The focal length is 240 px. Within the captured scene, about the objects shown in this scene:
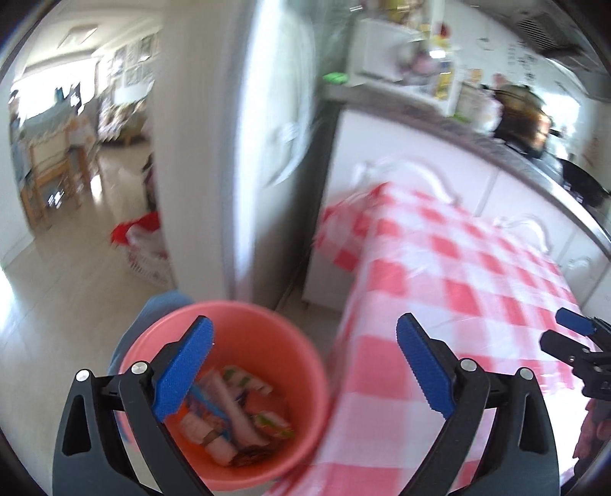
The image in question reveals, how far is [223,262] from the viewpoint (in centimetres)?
36.2

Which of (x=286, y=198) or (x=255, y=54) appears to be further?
(x=286, y=198)

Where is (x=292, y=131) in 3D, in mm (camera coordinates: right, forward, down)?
(-32, 464, -263)

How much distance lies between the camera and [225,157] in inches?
10.26

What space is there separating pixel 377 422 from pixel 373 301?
0.394 ft

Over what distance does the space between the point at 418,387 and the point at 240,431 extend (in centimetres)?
24.5

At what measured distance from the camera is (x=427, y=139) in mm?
436

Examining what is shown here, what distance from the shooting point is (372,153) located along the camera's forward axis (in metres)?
0.50

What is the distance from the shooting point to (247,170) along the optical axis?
290 millimetres

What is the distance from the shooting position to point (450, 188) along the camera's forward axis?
1.572 feet

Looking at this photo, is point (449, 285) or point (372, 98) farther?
point (372, 98)

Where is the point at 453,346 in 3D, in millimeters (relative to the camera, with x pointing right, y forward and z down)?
(146, 188, 94)

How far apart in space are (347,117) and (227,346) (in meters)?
0.52

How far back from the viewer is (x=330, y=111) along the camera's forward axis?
0.63 m

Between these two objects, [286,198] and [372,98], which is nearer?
[372,98]

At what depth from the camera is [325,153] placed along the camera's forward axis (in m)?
0.73

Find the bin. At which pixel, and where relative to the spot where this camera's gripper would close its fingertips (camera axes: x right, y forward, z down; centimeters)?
(229, 324), offset (-9.9, 14.9, 5.8)

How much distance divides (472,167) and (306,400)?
57.8 cm
